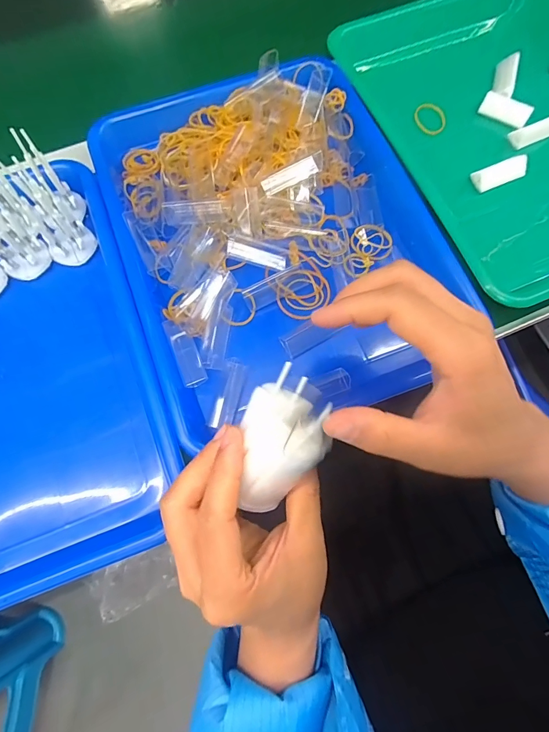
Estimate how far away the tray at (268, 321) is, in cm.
31.6
